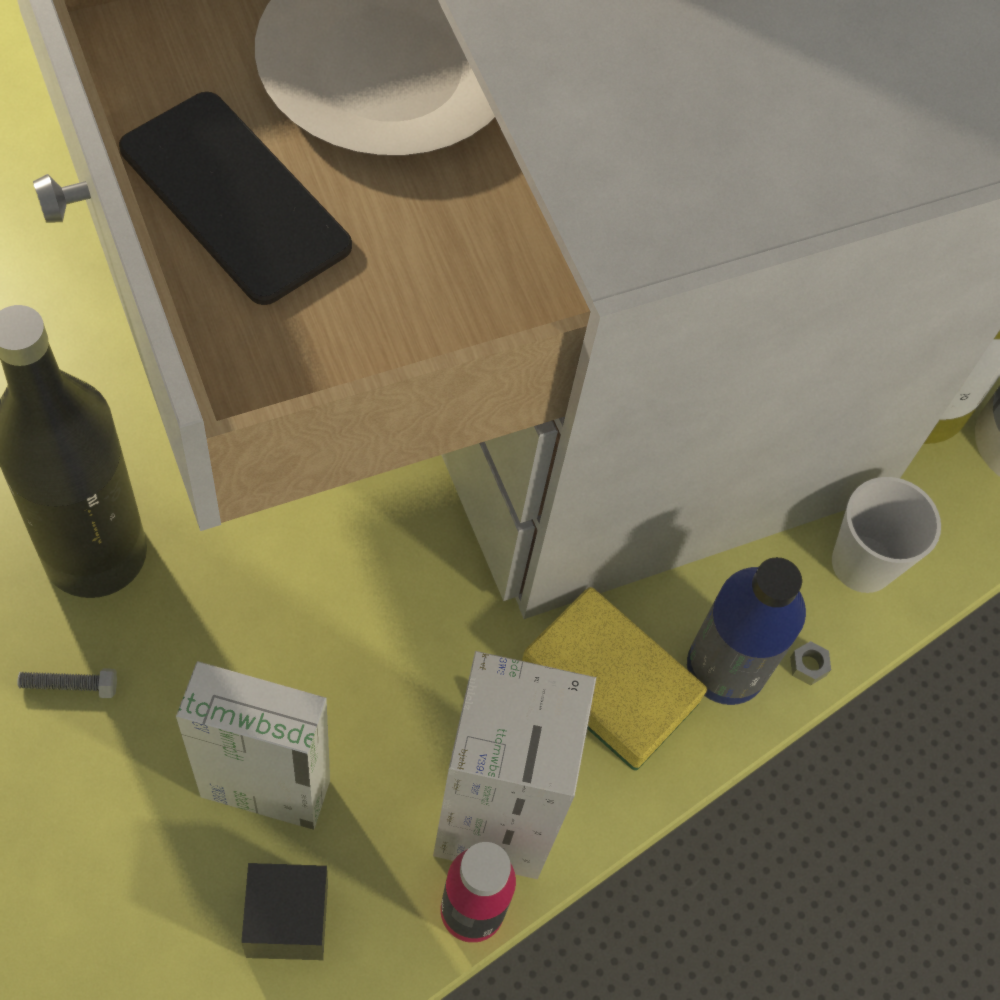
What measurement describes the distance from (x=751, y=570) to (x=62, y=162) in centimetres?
67.4

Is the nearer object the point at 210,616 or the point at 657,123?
the point at 657,123

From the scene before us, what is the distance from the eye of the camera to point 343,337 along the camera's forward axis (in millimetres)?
937

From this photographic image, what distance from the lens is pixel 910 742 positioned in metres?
2.142

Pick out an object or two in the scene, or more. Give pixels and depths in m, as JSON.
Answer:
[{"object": "cup", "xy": [885, 530], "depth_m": 1.200}, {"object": "plate", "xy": [370, 73], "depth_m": 1.024}]

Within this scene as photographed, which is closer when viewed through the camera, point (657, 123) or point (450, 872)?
point (657, 123)

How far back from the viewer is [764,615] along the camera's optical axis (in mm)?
1033

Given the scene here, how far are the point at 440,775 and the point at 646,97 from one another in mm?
492

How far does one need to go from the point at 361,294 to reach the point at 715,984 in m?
1.306

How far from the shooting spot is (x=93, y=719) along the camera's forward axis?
1.104m

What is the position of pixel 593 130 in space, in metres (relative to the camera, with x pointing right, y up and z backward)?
(0.051, 0.200, -0.858)

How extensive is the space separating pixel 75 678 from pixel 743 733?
474mm

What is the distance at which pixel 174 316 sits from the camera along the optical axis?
824 millimetres

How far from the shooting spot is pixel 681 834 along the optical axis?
2.059m

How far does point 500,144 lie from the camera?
101.1 centimetres

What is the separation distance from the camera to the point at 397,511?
3.923 feet

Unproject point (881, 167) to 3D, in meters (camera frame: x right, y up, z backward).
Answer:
(0.208, 0.181, -0.863)

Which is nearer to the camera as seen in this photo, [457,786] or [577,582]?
[457,786]
